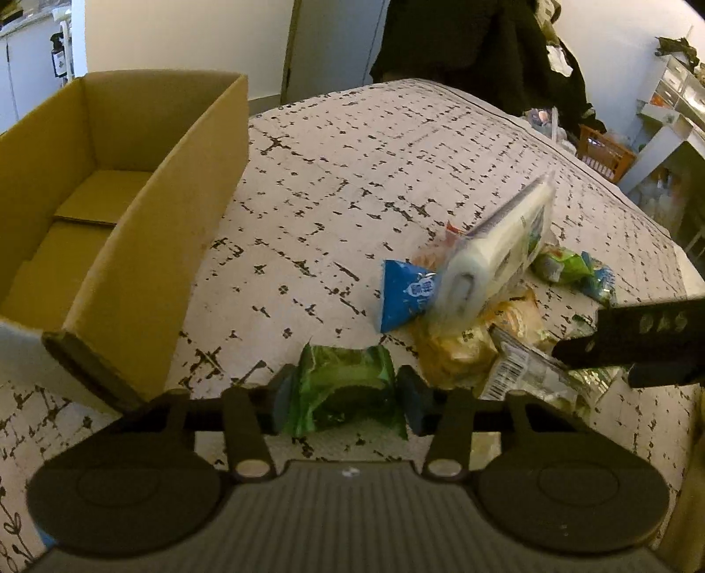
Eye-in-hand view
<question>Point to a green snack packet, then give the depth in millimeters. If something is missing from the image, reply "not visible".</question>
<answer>x=346, y=388, 125 millimetres</answer>
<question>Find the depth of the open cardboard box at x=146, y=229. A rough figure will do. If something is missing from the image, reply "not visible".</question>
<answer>The depth is 96 millimetres.</answer>
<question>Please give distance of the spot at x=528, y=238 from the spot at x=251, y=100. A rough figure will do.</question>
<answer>Around 1478 millimetres.</answer>
